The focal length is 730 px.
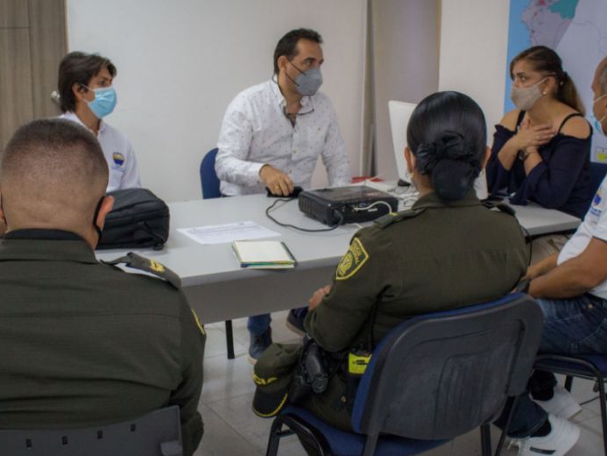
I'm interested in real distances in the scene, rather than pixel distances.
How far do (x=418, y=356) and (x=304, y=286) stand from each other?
1092mm

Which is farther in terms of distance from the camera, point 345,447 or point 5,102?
point 5,102

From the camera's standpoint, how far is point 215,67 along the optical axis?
15.7 ft

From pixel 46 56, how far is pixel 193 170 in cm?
121

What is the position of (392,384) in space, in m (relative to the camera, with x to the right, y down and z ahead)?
(0.19, 0.33, 1.53)

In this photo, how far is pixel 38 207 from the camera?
1234 millimetres

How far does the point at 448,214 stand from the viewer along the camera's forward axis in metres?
1.62

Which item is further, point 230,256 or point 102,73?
point 102,73

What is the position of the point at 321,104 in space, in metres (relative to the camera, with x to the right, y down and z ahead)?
(0.09, -0.59, 3.48)

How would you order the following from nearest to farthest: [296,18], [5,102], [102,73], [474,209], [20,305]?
[20,305] → [474,209] → [102,73] → [5,102] → [296,18]

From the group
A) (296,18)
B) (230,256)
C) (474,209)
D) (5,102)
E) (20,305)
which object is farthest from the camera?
(296,18)

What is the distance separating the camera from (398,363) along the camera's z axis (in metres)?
1.50

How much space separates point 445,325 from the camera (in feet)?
4.89

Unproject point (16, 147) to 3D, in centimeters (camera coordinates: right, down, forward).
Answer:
(-52, -14, 129)

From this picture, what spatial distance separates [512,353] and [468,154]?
467 mm

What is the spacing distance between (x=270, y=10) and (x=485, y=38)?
1.55 m

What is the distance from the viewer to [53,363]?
108 centimetres

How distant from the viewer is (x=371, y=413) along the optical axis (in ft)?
5.08

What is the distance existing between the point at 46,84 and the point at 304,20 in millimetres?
1940

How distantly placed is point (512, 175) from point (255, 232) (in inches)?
49.0

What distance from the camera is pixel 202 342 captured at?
1303 mm

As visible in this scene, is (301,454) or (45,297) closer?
(45,297)

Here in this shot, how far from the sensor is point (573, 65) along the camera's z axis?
3677mm
